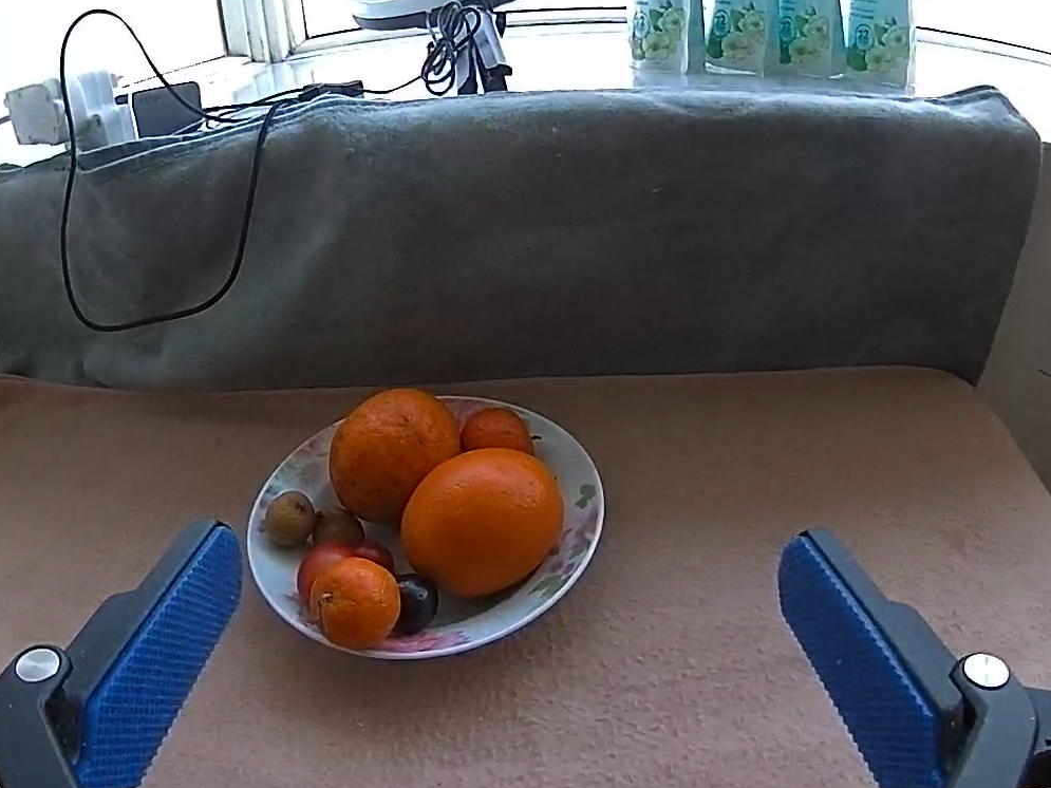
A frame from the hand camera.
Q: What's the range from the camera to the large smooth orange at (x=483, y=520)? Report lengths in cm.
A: 26.6 centimeters
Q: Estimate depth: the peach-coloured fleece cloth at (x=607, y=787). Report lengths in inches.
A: 8.1 inches
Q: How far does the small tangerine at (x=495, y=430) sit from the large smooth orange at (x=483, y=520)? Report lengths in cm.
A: 7.0 centimeters
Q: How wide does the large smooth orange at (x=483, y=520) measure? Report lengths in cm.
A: 6.4 centimeters
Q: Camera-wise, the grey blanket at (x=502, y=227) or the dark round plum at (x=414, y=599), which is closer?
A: the dark round plum
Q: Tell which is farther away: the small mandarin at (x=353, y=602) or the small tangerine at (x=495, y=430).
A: the small tangerine
